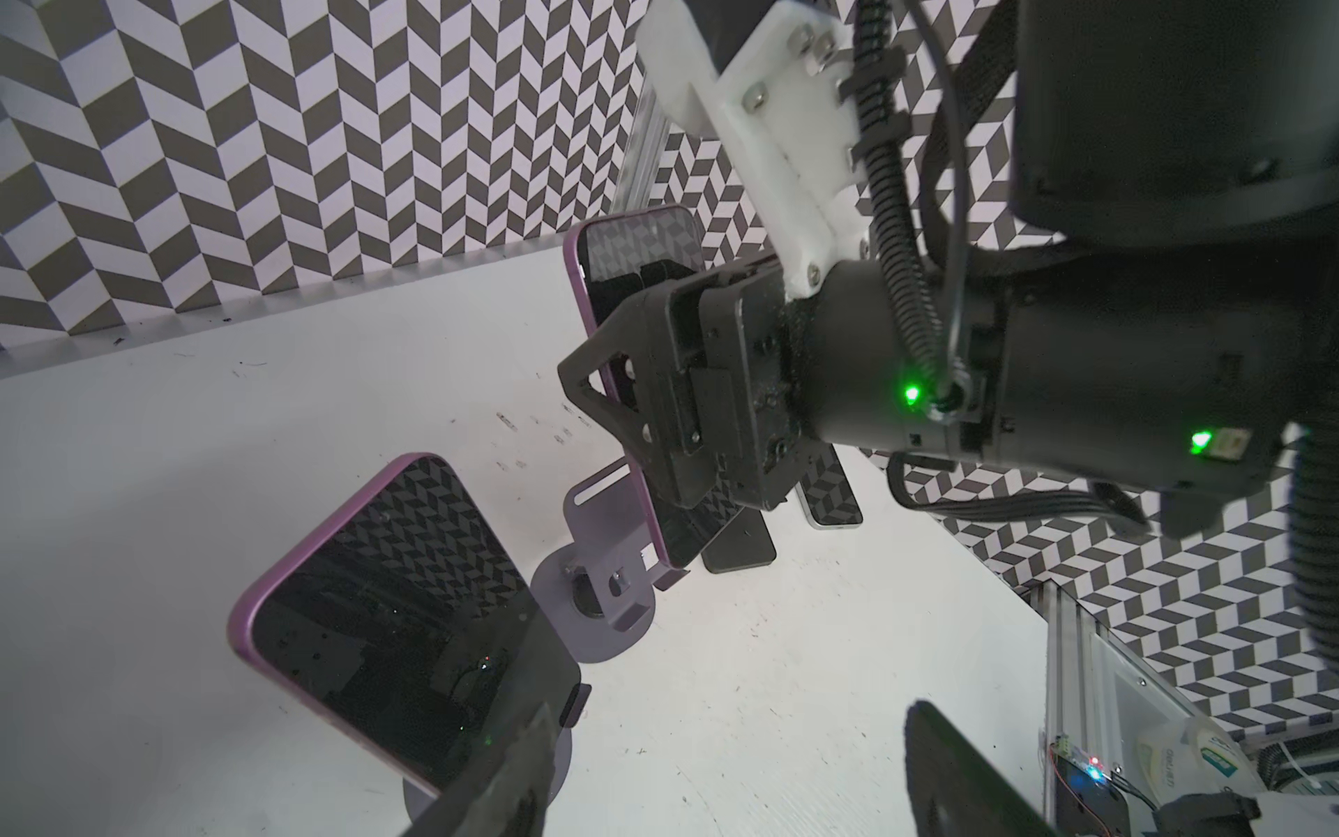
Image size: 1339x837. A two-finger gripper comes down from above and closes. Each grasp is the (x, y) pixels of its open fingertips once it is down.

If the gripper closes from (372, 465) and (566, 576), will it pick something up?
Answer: Yes

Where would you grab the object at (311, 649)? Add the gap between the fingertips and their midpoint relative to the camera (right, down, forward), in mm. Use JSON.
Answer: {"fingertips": [[271, 731], [480, 495]], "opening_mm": 84, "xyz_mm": [-107, 41, 154]}

